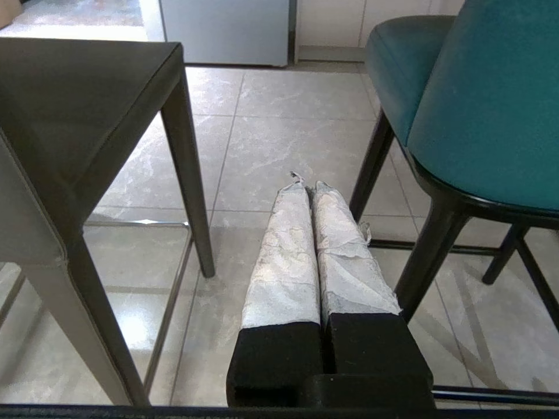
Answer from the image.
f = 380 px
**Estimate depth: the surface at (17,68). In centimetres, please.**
48.7 centimetres

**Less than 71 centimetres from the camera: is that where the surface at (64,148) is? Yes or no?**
Yes

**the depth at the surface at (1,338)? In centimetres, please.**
81.0 centimetres

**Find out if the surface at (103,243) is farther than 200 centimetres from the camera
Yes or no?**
No

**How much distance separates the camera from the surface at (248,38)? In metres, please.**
1.890 metres

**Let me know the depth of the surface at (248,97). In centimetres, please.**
173.6 centimetres

